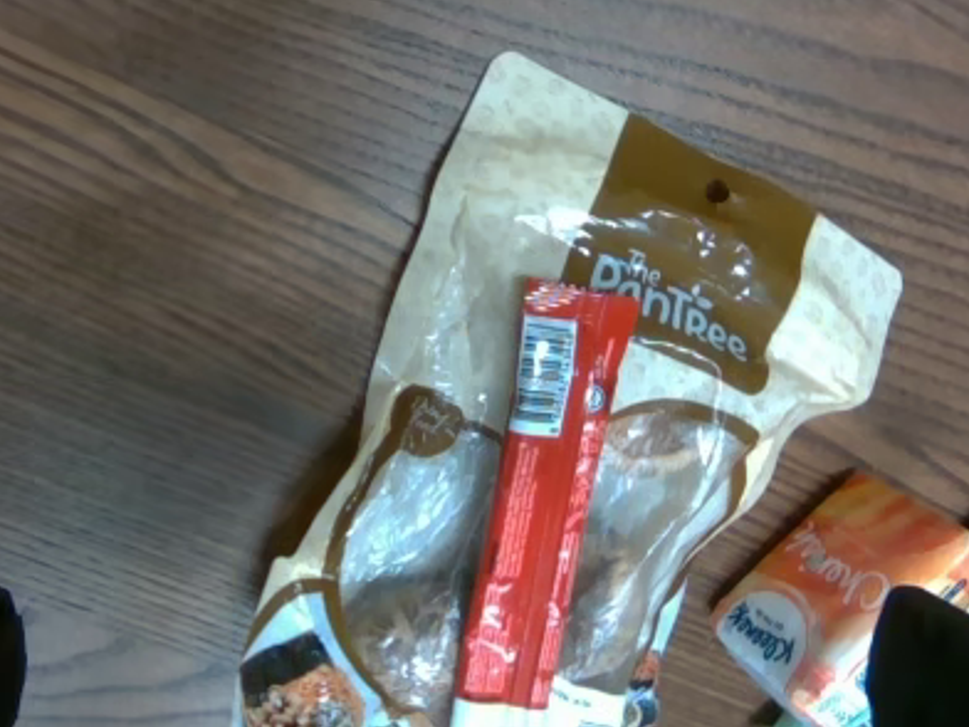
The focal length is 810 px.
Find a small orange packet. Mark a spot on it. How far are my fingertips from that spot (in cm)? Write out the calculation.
Where the fingertips would meet: pixel (425, 632), depth ~ 9.5 cm
Small orange packet: pixel (871, 542), depth ~ 25.1 cm
Ahead = object depth - fingertip depth = 25.1 - 9.5 = 15.6 cm
Right of the fingertips ~ 13.9 cm
Down from the fingertips ~ 2.8 cm
Total distance = sqrt(ahead**2 + right**2 + down**2) = sqrt(15.6**2 + 13.9**2 + 2.8**2) = 21.1 cm
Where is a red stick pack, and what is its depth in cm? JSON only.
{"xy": [574, 330], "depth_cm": 22.1}
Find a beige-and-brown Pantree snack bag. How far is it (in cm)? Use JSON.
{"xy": [582, 201], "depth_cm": 23.0}
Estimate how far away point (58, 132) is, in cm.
22.4
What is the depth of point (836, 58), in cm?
24.9
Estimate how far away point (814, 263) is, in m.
0.248
